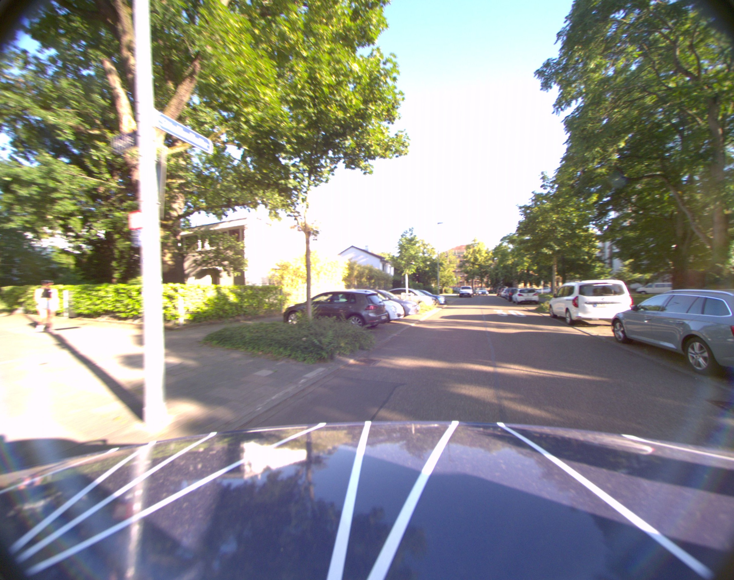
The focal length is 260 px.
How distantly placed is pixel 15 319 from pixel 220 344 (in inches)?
677

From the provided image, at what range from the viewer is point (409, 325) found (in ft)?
37.2

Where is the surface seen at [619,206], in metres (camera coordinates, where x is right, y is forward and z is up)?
(26.75, 27.47, 9.18)

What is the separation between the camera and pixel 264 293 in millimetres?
12533

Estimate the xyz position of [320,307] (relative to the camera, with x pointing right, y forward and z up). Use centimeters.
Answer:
(-177, 947, -55)

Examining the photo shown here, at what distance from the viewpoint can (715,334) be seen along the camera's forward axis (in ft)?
14.0

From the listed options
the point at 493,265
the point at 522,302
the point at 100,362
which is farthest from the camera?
the point at 493,265

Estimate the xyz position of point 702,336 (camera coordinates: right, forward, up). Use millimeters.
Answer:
(5760, 4450, -759)

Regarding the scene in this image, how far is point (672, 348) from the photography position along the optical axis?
5.13 metres

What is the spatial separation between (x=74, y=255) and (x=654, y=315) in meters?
27.1

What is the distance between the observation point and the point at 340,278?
1952 centimetres

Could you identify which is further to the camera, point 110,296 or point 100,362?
point 110,296

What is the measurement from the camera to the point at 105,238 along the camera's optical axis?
1746 cm

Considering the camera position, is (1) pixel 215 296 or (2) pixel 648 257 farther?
(2) pixel 648 257

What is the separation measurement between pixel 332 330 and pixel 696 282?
2379 cm

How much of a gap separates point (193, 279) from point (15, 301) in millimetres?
8507

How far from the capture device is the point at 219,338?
7.01m

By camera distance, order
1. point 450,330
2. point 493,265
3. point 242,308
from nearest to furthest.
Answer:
point 450,330
point 242,308
point 493,265

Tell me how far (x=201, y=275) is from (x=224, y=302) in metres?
11.2

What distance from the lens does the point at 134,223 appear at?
2.86 meters

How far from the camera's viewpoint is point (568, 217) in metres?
14.5

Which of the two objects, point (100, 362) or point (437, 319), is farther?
point (437, 319)

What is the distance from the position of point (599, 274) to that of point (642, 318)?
158ft
